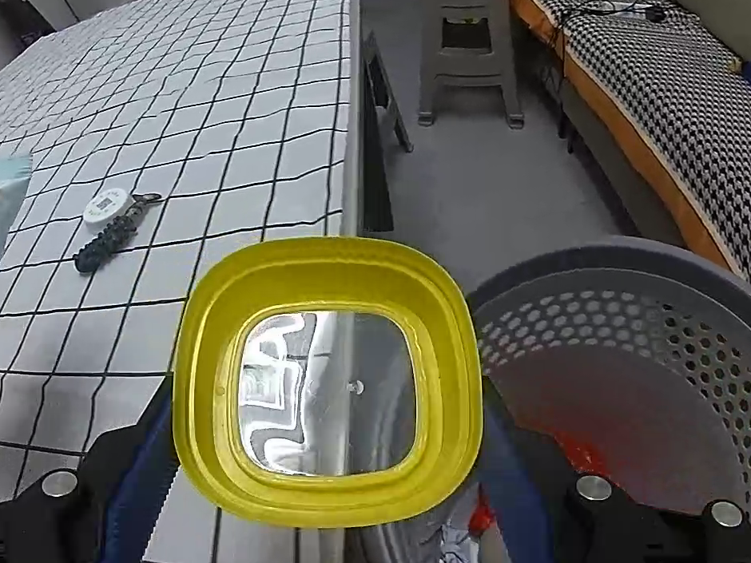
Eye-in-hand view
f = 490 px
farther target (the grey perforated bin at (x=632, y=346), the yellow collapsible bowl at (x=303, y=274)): the grey perforated bin
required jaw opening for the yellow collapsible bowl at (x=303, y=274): 3 in
